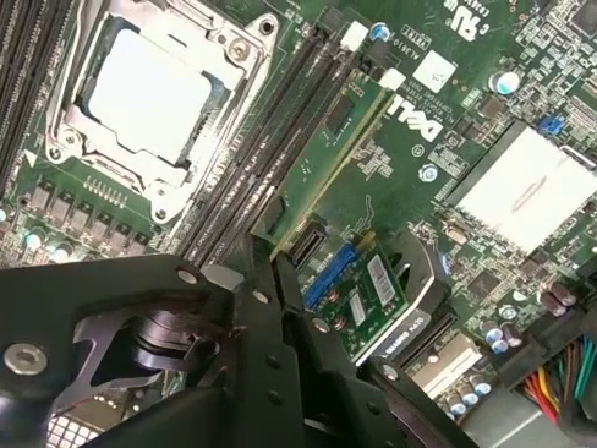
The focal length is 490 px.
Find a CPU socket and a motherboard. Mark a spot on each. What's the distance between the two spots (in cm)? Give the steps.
CPU socket: pixel (162, 88), depth ≈ 20.1 cm
Motherboard: pixel (420, 147), depth ≈ 21.0 cm
Difference in the image plane ≈ 11.3 cm
Depth difference = 21.0 - 20.1 = 0.9 cm
Total distance = √(difference in the image plane² + depth difference²) = √(11.3² + 0.9²) = 11.3 cm
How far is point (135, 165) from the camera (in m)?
0.22
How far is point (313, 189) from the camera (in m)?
0.17
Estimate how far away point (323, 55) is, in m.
0.19
